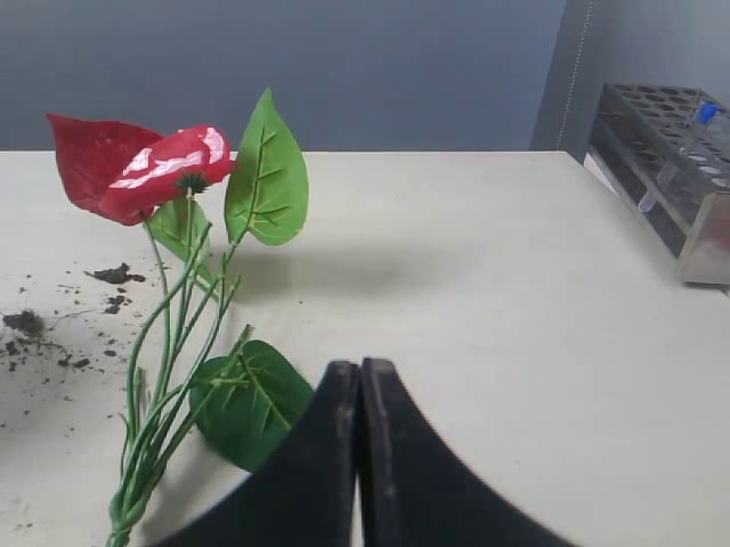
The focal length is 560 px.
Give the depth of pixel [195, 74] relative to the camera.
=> 0.861 m.
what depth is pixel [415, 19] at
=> 0.890 m.
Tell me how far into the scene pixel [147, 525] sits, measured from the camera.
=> 0.282 m.
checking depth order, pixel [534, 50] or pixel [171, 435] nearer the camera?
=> Pixel [171, 435].
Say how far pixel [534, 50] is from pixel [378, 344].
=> 0.748 m.
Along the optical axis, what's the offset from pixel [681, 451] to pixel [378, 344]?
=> 0.065 m.
